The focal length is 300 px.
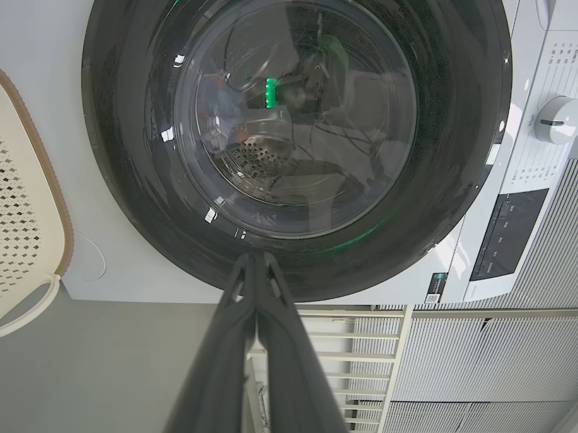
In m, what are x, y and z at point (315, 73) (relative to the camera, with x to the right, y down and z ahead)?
(0.031, -0.171, 0.348)

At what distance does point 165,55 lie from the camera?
298 mm

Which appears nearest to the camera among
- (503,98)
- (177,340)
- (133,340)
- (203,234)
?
(503,98)

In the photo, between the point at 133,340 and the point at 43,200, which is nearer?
the point at 43,200

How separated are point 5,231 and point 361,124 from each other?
0.509 m

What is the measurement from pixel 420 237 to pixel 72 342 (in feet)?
2.123

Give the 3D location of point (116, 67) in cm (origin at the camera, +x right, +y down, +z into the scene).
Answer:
(-18.0, -15.7, 28.5)

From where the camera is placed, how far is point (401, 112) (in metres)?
0.349

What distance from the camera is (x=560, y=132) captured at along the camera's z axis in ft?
1.118

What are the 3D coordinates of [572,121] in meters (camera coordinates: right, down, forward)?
(0.318, -0.107, 0.339)

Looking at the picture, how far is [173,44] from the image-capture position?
29.7 centimetres

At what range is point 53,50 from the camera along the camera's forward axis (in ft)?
1.008

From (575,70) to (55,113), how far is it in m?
0.608

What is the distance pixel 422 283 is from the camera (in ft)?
1.471

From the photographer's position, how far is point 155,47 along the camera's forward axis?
285 millimetres

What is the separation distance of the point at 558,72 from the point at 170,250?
1.625ft

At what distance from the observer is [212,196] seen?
1.335 ft

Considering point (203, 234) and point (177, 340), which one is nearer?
point (203, 234)

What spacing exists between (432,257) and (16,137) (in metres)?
0.567

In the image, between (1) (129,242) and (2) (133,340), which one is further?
(2) (133,340)

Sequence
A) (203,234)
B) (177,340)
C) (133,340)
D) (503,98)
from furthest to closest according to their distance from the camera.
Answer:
(177,340)
(133,340)
(203,234)
(503,98)

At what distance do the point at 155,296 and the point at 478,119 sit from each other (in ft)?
1.719

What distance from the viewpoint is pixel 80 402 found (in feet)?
1.810
